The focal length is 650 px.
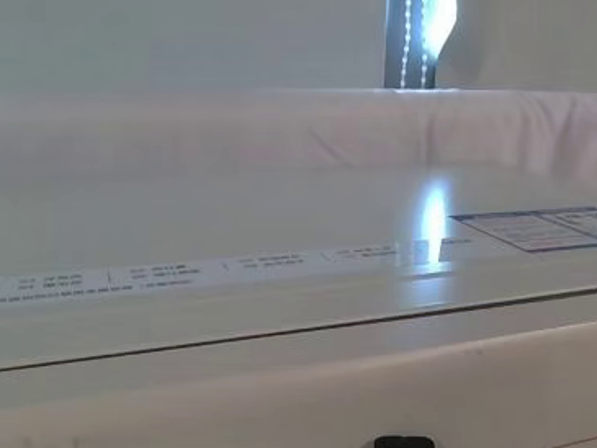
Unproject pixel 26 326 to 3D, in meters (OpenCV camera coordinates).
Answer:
(-0.076, 0.029, 0.191)

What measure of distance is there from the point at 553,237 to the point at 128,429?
0.202 metres

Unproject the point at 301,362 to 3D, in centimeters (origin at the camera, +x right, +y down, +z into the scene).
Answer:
(0.1, 3.7, 17.4)

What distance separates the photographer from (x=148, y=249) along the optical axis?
0.872ft

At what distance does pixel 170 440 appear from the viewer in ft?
0.545

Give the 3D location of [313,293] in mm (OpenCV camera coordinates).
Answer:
(5, 23, 215)

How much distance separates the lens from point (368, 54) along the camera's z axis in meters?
0.758

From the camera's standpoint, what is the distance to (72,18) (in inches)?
26.27

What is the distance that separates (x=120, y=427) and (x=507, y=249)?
17.1 cm

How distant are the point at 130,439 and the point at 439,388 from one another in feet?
0.269

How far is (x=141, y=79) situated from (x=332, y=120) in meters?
0.281

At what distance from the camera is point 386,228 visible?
0.302 m

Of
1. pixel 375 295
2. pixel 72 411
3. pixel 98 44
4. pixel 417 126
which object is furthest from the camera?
pixel 98 44

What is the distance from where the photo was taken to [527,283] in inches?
8.76

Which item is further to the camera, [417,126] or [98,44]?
[98,44]

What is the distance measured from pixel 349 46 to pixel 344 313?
1.967ft

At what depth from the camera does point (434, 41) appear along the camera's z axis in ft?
2.528

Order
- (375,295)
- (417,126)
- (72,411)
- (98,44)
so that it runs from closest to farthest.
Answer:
(72,411) < (375,295) < (417,126) < (98,44)

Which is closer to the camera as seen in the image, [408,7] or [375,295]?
[375,295]

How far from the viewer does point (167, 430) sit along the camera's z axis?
166 millimetres

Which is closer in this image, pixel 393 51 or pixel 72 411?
pixel 72 411

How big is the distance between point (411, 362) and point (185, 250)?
0.387 feet

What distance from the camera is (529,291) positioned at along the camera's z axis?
0.705 feet
